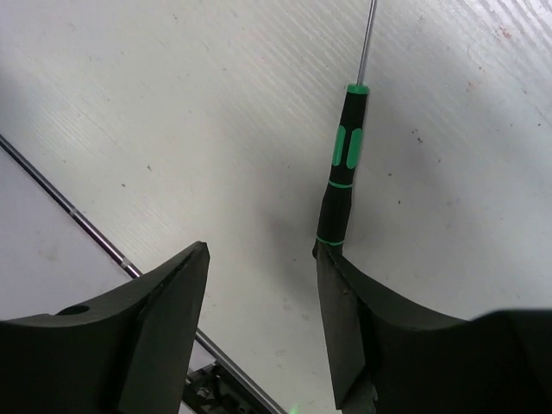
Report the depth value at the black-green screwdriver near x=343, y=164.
6.8 in

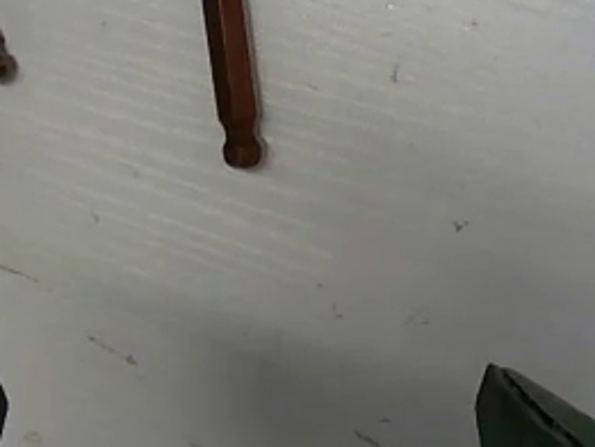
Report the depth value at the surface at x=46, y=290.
9.9 in

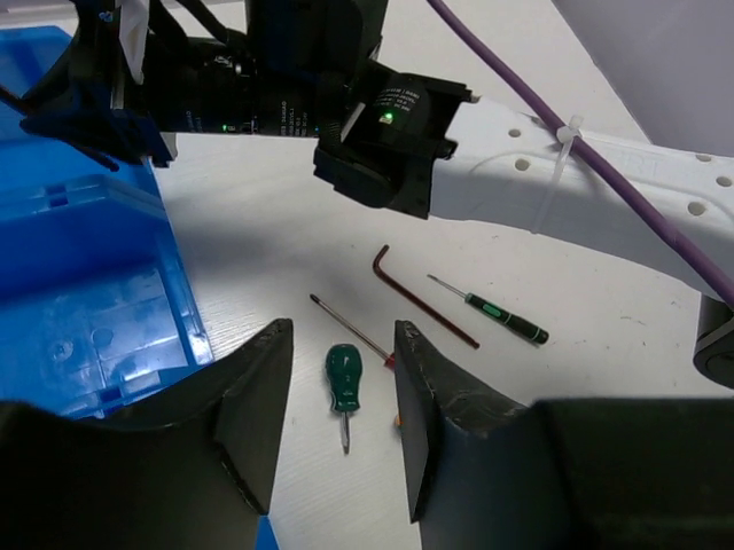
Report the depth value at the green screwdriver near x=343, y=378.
15.9 in

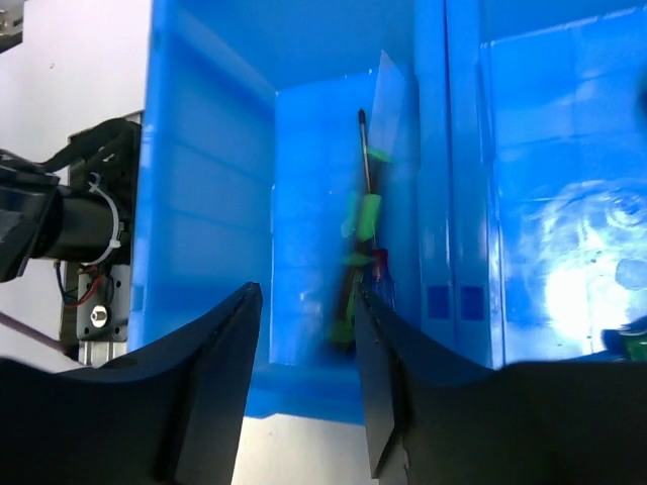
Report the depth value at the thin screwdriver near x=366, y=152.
10.4 in

